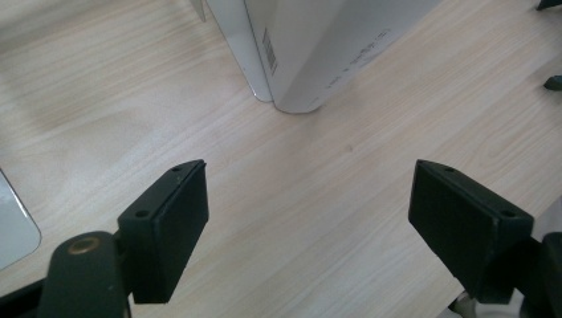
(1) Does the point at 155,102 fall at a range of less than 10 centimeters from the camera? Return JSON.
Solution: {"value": false}
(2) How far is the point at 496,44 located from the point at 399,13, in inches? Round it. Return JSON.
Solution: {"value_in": 9}
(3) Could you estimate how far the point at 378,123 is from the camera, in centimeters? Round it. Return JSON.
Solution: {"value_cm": 24}
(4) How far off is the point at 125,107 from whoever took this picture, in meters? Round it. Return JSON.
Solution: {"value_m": 0.20}
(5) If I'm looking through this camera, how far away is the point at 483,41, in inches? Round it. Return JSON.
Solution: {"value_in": 11}
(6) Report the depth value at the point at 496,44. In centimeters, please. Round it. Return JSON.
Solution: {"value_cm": 27}
